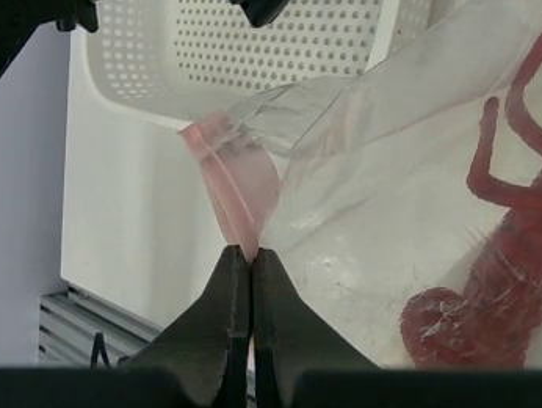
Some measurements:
> Report the depth difference of the spot at (11, 54) with respect to the spot at (188, 316). (Unit: mm)
191
> Straight-line distance, the spot at (2, 198) to the spot at (11, 87), in mm?
145
> I'd like to know which is nearer the camera: the spot at (260, 51) or the spot at (11, 87).
spot at (260, 51)
